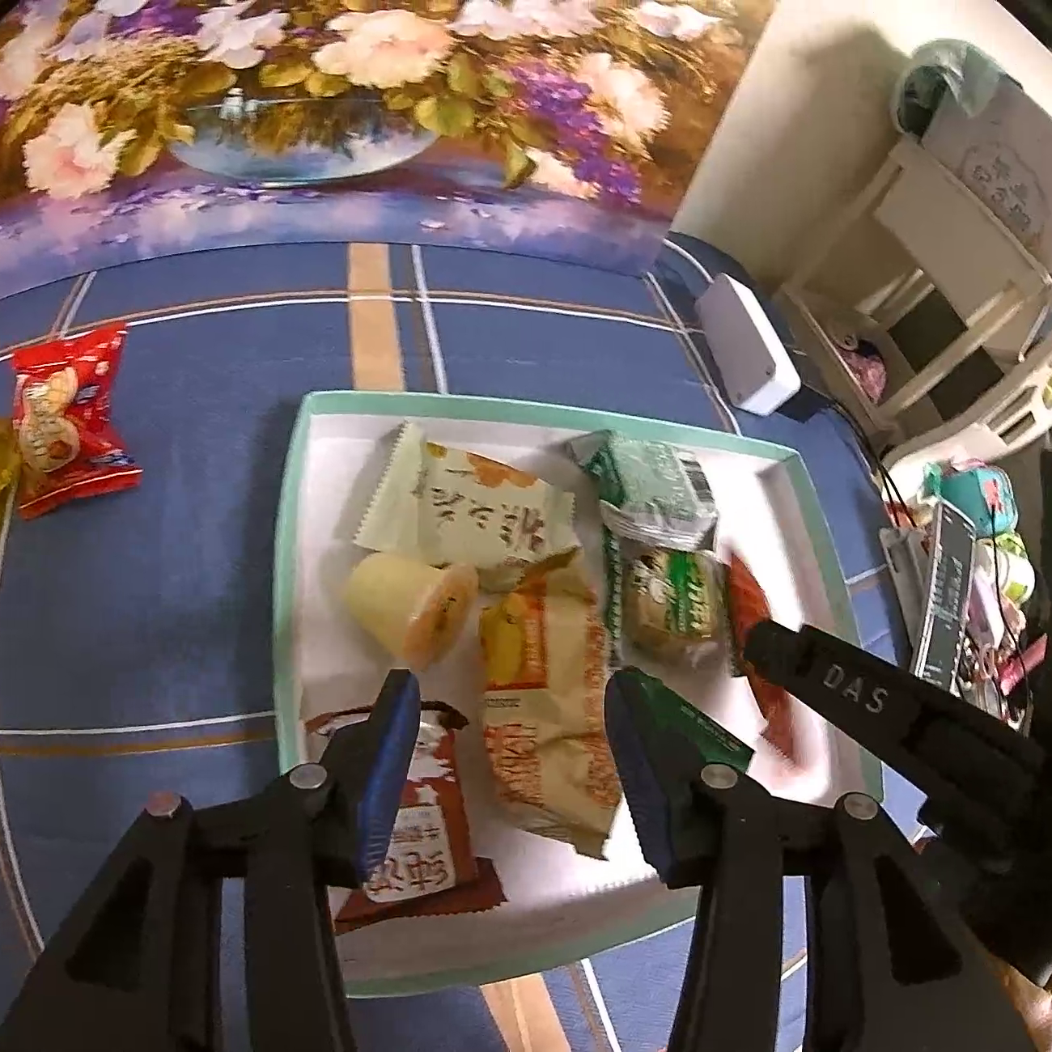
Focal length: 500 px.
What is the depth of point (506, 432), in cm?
23.5
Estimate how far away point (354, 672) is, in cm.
18.2
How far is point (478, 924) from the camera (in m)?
0.156
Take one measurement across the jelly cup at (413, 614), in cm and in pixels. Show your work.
Actual size ~ 4.6 cm
Edges: (344, 602), (465, 623)
Apparent size = sqrt((465 - 344)**2 + (623 - 602)**2) = 123 px
